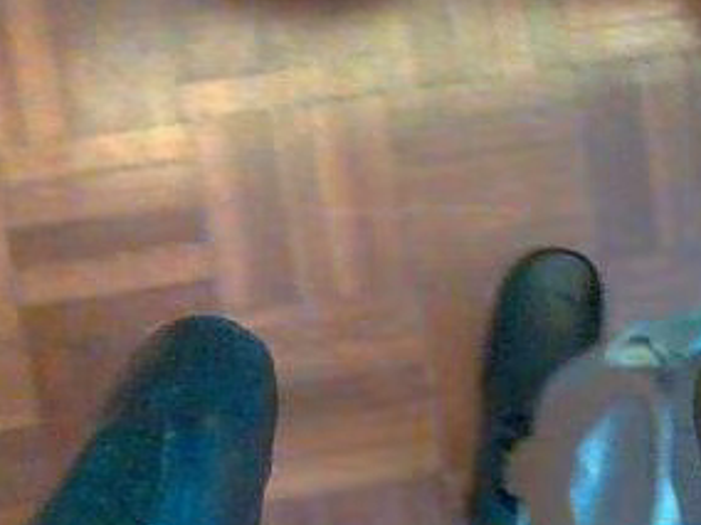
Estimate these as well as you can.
**Question:** Depth estimate for pixel column 327, row 383, please. Answer in millimetres.
**Answer:** 665 millimetres from the camera.

**Question:** How long would a straight line from pixel column 598, row 149 to pixel column 467, row 102 be? Answer in millimetres.
**Answer:** They're about 92 millimetres apart.

**Question:** Length of the straight line joining pixel column 480, row 104 and pixel column 435, row 38? Answer in millimetres.
**Answer:** ~52 millimetres

**Question:** I'd like the distance from the camera to pixel column 526, row 218. Answer in millimetres.
**Answer:** Maybe 662 millimetres.

**Question:** From the camera, how far is pixel column 467, row 102? Answer in millimetres.
**Answer:** The depth is 663 millimetres.

